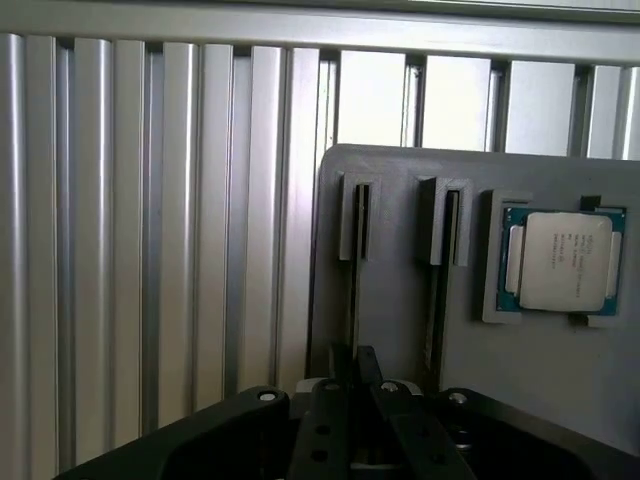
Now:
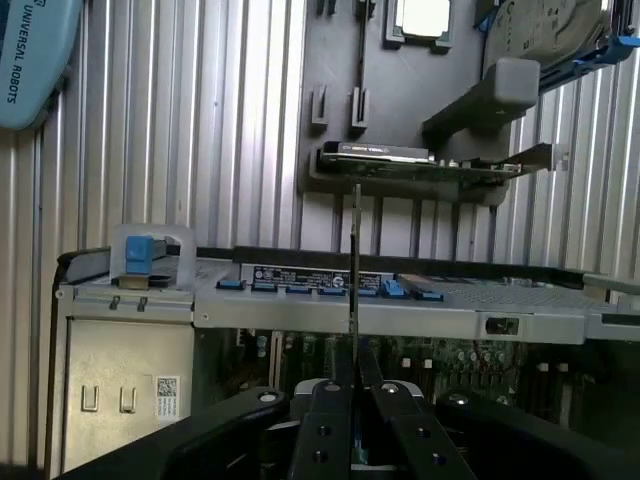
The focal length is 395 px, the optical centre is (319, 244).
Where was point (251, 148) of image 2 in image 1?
out of view
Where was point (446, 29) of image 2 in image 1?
[614, 293]
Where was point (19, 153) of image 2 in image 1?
out of view
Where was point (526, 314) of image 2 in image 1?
out of view
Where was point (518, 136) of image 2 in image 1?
out of view
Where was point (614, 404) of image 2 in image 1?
out of view
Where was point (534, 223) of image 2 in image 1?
out of view
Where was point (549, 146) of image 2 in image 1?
out of view
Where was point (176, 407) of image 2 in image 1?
out of view
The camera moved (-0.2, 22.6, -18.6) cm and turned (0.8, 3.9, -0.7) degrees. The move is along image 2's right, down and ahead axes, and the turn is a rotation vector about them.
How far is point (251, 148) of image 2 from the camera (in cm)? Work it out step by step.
Same point in image 1: out of view, so can't triangulate
Estimated depth ≈ 37.4 cm
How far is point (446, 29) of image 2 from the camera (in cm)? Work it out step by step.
Same point in image 1: (614, 293)
Lens distortion: small
Corrected for the turn = (614, 293) rotated by (-0.8, -3.9, 0.7) degrees = (574, 299)
Parallax in y = 299 − 29 = 270 px
Pixels from centre = 299 − 244 = 55 px
Depth = (focal length × move down − pixels from centre × move ahead) ÷ parallax = (395 × 22.6 − 55 × (-18.6)) ÷ 270 = (8927 − (-1023)) ÷ 270 = 9950 ÷ 270 = 36.9 cm
